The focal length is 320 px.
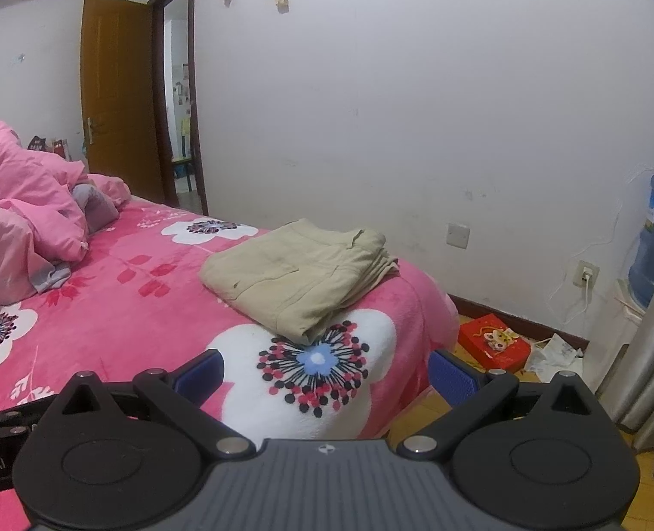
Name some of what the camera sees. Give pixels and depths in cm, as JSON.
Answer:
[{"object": "wall", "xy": [415, 110], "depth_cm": 105.6}, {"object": "red box", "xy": [492, 344], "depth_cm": 96.7}]

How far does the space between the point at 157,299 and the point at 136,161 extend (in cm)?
236.5

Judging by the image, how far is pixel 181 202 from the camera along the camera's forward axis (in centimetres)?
291.7

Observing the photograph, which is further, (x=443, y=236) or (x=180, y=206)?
(x=180, y=206)

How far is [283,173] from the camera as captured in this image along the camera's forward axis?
158.2 centimetres

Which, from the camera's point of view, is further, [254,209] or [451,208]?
[254,209]

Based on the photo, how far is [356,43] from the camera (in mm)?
1072

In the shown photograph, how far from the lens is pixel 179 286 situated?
499mm

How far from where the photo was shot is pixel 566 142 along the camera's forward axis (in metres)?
0.76

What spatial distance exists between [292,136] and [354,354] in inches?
52.45

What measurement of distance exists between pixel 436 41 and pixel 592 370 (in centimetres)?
125.0

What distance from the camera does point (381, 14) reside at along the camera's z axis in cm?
95.2

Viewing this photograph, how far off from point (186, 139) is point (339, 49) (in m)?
2.66

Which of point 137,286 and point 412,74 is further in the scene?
point 412,74

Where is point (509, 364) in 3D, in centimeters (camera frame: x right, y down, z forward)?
(58.1, 31.1, 87.0)

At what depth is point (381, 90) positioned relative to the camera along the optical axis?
110.4cm

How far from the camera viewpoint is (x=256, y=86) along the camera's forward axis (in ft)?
4.84

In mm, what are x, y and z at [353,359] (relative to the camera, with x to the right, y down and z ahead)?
(30, 106, 350)
